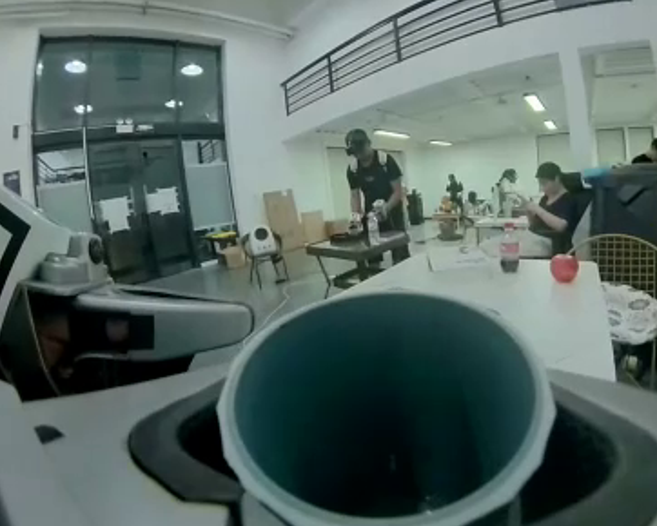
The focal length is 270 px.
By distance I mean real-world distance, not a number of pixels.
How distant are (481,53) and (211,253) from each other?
562.8cm

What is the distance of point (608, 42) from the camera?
1225 mm

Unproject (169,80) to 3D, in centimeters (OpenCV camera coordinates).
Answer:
(-322.5, -339.1, 445.8)

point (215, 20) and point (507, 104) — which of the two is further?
point (215, 20)

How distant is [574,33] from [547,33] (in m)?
0.290

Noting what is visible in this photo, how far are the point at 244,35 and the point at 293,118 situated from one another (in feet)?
7.153

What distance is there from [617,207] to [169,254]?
6082mm

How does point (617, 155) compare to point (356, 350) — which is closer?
point (356, 350)

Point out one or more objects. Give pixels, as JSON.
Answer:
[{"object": "cup", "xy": [387, 412]}]

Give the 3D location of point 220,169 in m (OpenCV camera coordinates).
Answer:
(-2.256, -1.862, 5.401)

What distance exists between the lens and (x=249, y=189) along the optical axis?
5575 millimetres

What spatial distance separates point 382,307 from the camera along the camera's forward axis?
3.70 inches

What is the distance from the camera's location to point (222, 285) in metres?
4.001

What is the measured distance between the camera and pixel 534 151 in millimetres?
4401

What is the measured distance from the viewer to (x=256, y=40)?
4.968 metres

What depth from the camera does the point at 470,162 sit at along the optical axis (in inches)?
212.12

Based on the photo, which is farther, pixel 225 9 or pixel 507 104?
pixel 225 9

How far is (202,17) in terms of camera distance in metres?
4.071
